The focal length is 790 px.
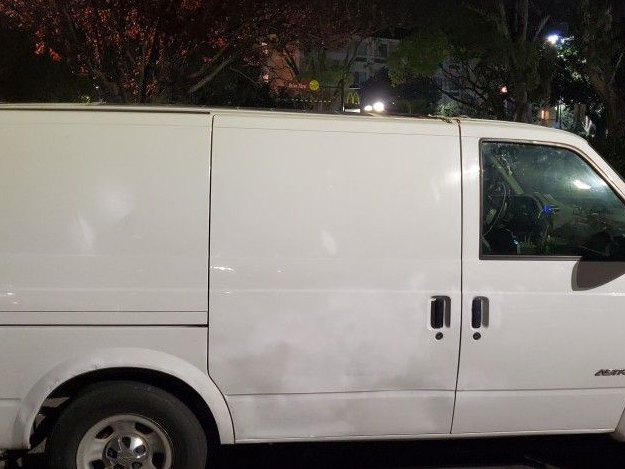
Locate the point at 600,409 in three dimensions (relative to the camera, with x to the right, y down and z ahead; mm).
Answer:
(1587, 963, 4247)

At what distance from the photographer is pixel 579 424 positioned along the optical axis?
427cm

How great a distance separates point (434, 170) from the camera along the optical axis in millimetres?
4038

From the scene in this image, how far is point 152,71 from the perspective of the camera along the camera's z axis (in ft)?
43.3

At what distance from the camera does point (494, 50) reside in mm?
28703

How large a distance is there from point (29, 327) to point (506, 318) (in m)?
2.36

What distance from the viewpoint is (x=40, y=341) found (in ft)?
12.6

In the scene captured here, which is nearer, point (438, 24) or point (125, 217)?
point (125, 217)

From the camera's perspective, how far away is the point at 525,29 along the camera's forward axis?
27.7 metres

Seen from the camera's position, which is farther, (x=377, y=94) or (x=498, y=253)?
(x=377, y=94)

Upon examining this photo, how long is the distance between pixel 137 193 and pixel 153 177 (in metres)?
0.11

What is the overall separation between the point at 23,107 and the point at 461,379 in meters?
2.59

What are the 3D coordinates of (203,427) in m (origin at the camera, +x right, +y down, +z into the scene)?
(-0.59, 1.04, 4.24)

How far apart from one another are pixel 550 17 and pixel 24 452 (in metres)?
31.5

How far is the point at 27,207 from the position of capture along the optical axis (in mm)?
3825

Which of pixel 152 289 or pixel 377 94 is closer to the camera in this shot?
pixel 152 289

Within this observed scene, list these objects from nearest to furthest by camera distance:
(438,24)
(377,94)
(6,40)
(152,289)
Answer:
(152,289), (438,24), (6,40), (377,94)

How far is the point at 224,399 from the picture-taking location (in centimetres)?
398

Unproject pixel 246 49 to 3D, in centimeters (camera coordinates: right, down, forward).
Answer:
(-120, -338, 1485)

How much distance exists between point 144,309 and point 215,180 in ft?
2.34

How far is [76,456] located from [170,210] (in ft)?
4.30

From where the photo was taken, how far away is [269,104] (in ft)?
129

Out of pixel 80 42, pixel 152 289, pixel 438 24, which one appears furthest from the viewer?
pixel 438 24
